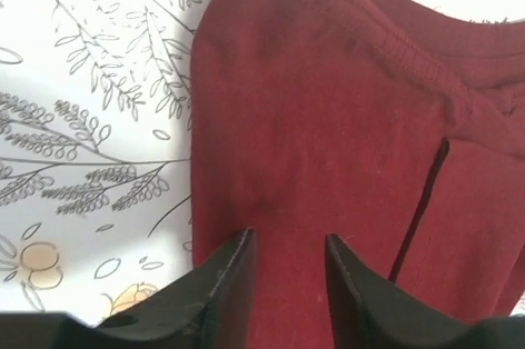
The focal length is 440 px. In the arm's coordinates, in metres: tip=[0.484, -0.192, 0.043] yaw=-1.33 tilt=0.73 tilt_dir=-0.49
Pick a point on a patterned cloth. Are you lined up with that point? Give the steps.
Patterned cloth: pixel (72, 13)
Spot straight below the gripper: (257, 218)
Offset right in the picture ≈ -0.054 m
Offset up in the picture ≈ 0.073 m
Picture right, in the arm's axes = (cos(yaw), sin(yaw)) = (cos(-1.33), sin(-1.33)) = (0.238, -0.971)
Picture up, in the arm's axes = (-sin(yaw), cos(yaw)) = (0.971, 0.238)
Move = offset right * picture right + offset up * picture up = -0.054 * (0.238, -0.971) + 0.073 * (0.971, 0.238) = (0.058, 0.070) m
Target = tip + move = (0.484, -0.192) + (0.058, 0.070) = (0.542, -0.122) m
Distance to move = sqrt(0.058^2 + 0.070^2) = 0.091 m
Lined up (within 0.02 m)? 0.091 >= 0.02, so no
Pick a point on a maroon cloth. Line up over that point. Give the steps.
Maroon cloth: pixel (335, 85)
Spot straight below the gripper: (257, 218)
Offset right in the picture ≈ 0.034 m
Offset up in the picture ≈ 0.048 m
Picture right, in the arm's axes = (cos(yaw), sin(yaw)) = (cos(-1.33), sin(-1.33)) = (0.238, -0.971)
Picture up, in the arm's axes = (-sin(yaw), cos(yaw)) = (0.971, 0.238)
Move = offset right * picture right + offset up * picture up = 0.034 * (0.238, -0.971) + 0.048 * (0.971, 0.238) = (0.055, -0.022) m
Target = tip + move = (0.484, -0.192) + (0.055, -0.022) = (0.539, -0.214) m
Distance to move = sqrt(0.055^2 + (-0.022)^2) = 0.059 m
Lined up already (within 0.02 m)? 0.059 >= 0.02, so no
